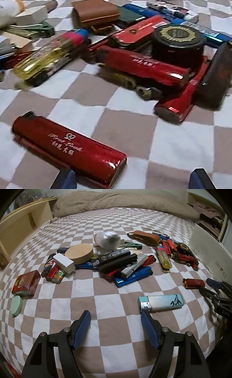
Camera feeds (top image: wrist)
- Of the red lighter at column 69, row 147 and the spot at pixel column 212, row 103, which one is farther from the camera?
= spot at pixel column 212, row 103
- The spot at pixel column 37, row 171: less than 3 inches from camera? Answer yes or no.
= No.
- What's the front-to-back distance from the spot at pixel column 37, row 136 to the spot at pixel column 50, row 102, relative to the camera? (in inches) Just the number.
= 1.5
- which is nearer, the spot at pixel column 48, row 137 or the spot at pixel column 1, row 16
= spot at pixel column 48, row 137
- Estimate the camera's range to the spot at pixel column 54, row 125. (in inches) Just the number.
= 5.4
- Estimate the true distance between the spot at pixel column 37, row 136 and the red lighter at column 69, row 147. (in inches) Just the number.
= 1.0
